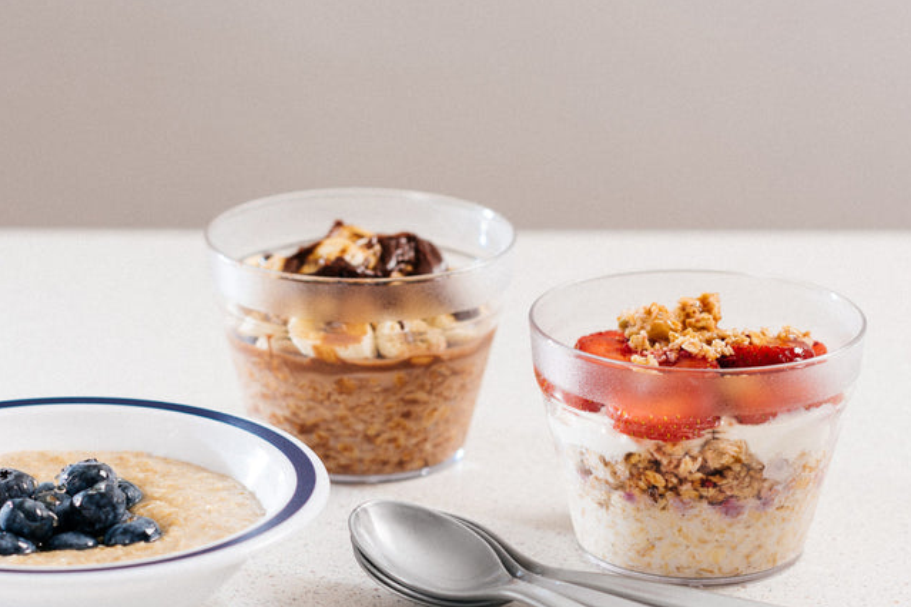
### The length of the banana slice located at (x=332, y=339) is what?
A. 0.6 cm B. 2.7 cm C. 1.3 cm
B. 2.7 cm

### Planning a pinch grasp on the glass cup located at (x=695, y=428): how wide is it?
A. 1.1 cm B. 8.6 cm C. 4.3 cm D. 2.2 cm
B. 8.6 cm

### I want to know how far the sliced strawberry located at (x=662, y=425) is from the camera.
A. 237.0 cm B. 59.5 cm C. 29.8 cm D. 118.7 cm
B. 59.5 cm

